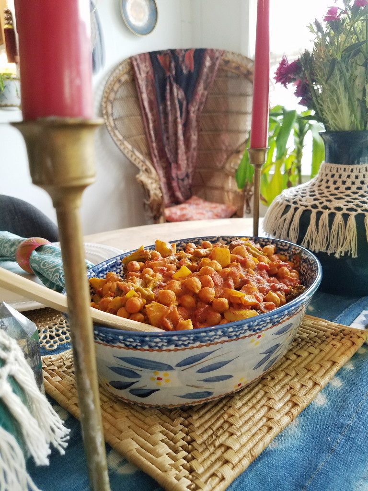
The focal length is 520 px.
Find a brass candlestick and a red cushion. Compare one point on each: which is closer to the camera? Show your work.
Brass candlestick: pixel (258, 164), depth ≈ 79.8 cm
Red cushion: pixel (198, 210), depth ≈ 231.9 cm
Comparison: 79.8 < 231.9
Closer: brass candlestick
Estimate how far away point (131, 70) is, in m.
2.346
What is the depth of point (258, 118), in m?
0.782
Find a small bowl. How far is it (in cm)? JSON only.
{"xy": [201, 346], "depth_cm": 56.0}
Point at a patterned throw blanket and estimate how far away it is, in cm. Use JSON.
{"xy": [175, 111], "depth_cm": 241.2}
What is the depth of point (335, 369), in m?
0.670
